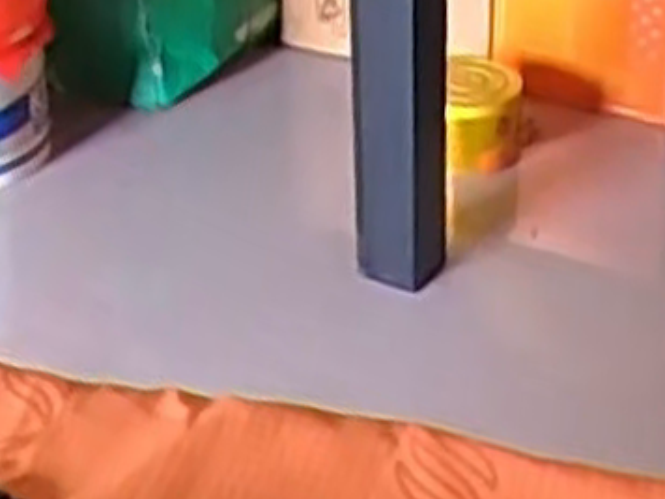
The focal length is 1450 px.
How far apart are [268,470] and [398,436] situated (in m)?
0.052

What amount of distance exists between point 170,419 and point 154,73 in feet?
4.304

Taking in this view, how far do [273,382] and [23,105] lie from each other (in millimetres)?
508

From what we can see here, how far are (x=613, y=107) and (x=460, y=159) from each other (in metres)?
0.326

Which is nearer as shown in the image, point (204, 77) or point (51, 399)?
point (51, 399)

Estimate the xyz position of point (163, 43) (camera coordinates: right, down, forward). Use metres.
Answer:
(-0.213, -0.260, 1.834)

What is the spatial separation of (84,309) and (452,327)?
0.471 metres

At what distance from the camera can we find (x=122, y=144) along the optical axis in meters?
1.770

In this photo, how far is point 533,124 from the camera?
1.912 metres

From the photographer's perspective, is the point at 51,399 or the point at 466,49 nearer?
the point at 51,399

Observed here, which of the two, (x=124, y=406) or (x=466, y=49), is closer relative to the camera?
(x=124, y=406)

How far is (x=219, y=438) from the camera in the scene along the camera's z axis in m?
0.567

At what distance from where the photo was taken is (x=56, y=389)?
0.597 meters

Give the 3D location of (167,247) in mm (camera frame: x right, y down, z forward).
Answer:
(-206, -3, 1831)

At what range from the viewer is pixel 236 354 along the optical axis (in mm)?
1901

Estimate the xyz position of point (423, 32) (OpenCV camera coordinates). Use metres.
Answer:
(0.084, -0.201, 1.333)

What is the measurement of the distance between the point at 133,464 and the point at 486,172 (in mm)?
1204

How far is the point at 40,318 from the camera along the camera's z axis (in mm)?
1823

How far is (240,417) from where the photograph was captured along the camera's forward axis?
57.4cm

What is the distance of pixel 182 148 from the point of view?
5.893 ft

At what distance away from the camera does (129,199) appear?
1.793 meters
